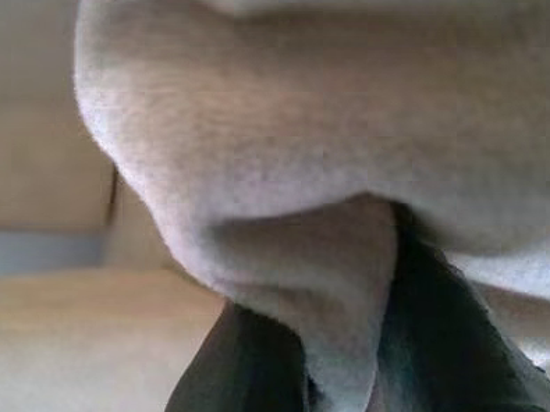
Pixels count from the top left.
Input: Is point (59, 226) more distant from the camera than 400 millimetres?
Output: yes
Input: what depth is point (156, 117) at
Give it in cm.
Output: 6.1 centimetres
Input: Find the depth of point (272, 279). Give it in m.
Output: 0.063 metres
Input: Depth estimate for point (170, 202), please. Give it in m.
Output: 0.061 metres
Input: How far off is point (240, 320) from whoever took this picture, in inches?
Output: 2.5 inches
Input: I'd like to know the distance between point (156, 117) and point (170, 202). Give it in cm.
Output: 0.9 centimetres
